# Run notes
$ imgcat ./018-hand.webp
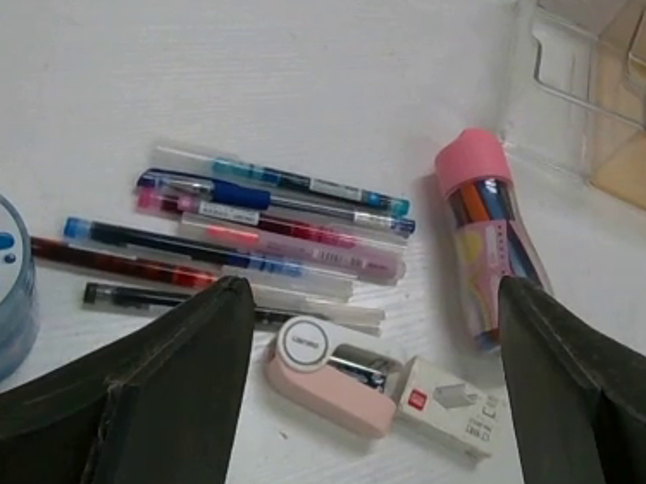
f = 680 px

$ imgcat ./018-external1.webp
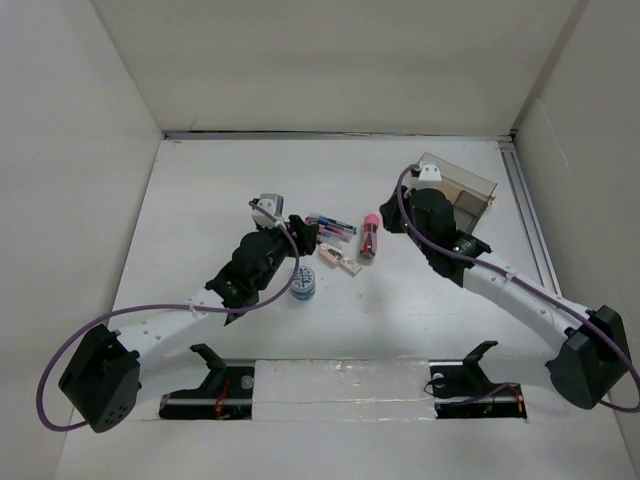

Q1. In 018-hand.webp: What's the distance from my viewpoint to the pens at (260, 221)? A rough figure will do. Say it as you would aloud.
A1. fourteen inches

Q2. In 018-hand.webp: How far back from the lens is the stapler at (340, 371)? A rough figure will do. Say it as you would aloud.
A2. twelve inches

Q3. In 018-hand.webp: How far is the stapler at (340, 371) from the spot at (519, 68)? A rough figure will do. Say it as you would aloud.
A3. ten inches

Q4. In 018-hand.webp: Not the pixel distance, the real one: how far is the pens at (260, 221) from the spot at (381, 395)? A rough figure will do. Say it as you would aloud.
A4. four inches

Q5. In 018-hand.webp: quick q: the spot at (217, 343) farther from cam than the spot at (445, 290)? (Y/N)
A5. N

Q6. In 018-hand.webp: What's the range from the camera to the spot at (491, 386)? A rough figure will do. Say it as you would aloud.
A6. fourteen inches

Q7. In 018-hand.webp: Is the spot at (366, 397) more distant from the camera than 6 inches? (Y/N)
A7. Y

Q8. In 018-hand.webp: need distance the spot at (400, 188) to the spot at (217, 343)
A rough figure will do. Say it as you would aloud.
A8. eleven inches

